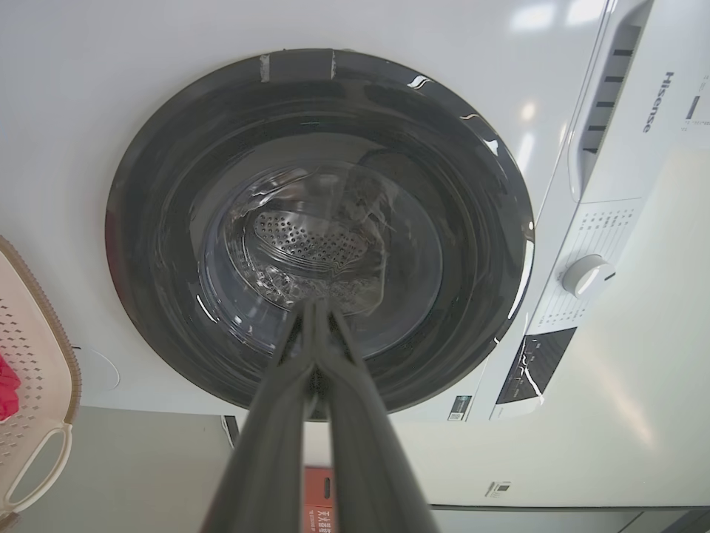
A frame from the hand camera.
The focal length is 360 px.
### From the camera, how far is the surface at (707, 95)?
Approximately 419 millimeters.

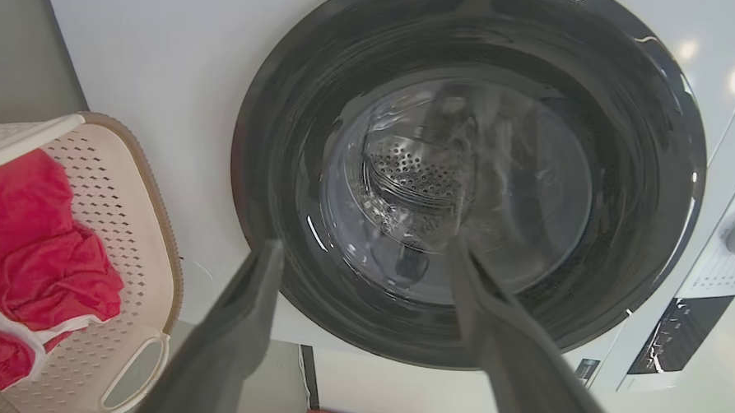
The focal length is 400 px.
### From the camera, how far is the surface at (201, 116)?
Approximately 498 millimeters.

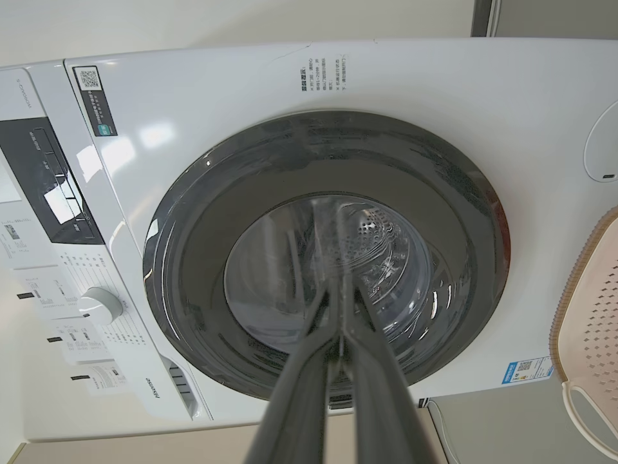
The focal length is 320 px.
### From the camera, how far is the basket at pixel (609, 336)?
Approximately 420 millimeters.

